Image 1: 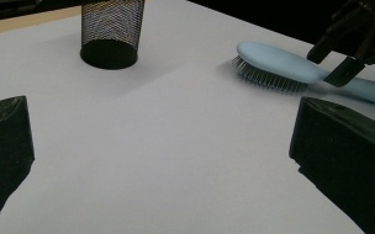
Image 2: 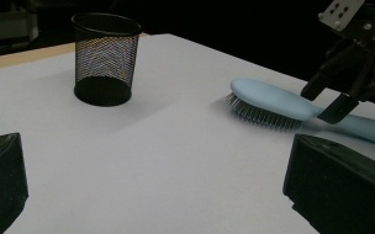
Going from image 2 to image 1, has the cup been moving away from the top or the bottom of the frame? the bottom
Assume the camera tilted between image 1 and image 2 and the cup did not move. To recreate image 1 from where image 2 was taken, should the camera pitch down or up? down
